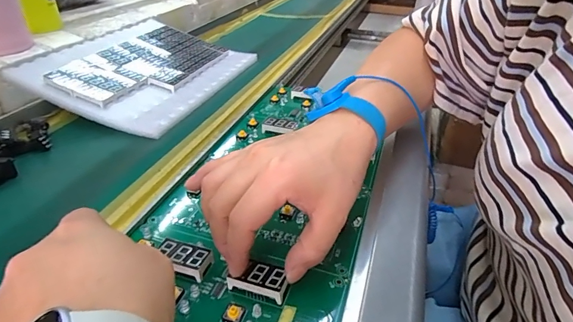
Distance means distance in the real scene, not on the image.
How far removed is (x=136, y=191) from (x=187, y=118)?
0.147 metres

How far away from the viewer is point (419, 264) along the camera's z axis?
0.262m

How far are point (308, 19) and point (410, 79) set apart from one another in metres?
0.535

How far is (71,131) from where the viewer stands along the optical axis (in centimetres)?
42.6

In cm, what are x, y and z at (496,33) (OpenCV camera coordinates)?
(16.4, -9.9, 28.6)

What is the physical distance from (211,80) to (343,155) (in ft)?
1.029

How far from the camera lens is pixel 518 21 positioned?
0.858ft

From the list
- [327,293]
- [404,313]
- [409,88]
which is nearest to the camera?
[404,313]

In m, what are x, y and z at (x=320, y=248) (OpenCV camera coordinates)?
(0.022, 0.055, 0.238)

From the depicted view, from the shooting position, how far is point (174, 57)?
52.9cm

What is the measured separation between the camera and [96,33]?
55.1cm

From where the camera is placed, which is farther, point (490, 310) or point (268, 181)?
point (490, 310)

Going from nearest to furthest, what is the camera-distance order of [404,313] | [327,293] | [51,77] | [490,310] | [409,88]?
[404,313] → [327,293] → [490,310] → [409,88] → [51,77]

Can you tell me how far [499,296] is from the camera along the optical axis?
31.3 centimetres

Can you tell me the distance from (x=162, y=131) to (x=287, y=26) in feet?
1.581

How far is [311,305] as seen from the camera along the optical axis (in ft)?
0.811

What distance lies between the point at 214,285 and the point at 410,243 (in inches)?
5.68

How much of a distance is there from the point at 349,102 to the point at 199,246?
15.3 centimetres

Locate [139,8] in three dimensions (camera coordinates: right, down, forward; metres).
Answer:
(-0.266, -0.277, 0.680)

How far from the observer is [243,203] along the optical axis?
0.231m

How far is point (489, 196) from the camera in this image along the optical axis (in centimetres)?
26.6

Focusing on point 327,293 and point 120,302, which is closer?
point 120,302
